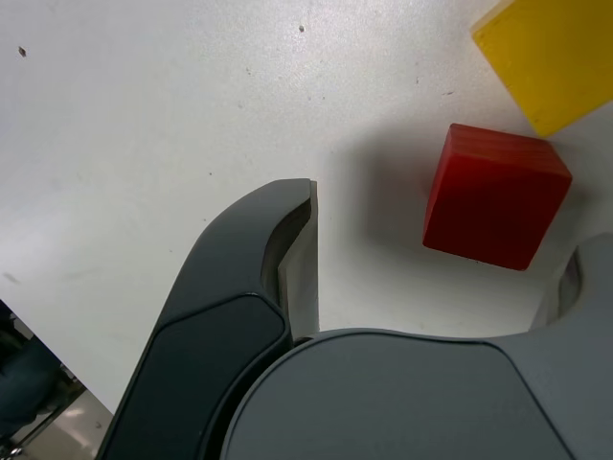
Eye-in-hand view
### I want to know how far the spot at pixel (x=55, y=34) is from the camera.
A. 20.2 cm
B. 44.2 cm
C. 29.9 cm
A

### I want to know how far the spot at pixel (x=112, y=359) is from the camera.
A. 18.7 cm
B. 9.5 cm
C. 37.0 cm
C

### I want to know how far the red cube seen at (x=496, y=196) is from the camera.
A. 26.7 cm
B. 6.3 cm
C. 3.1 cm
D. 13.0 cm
D

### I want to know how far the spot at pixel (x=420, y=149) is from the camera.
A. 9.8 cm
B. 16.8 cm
B

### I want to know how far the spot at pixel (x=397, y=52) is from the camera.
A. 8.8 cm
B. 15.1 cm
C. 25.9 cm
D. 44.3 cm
B

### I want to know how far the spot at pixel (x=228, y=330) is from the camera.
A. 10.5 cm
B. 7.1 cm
B

